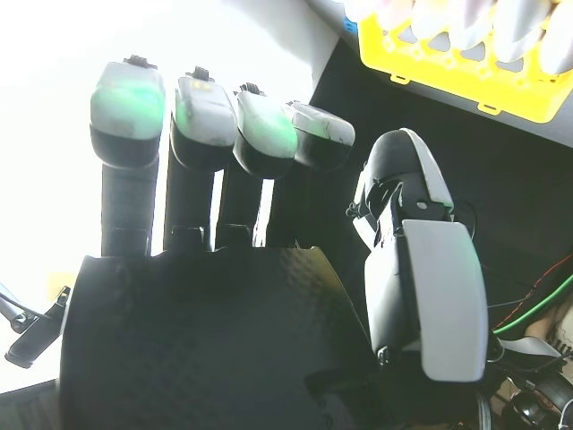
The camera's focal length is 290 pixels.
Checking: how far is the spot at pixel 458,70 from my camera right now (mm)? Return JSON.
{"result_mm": 408}
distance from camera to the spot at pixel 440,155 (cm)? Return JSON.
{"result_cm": 85}
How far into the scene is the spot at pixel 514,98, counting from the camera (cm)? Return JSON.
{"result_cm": 39}
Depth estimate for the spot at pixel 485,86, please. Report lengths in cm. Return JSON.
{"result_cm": 40}
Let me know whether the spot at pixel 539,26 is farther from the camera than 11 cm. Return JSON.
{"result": true}
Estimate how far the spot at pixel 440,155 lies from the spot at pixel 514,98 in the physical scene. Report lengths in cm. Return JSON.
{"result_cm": 49}
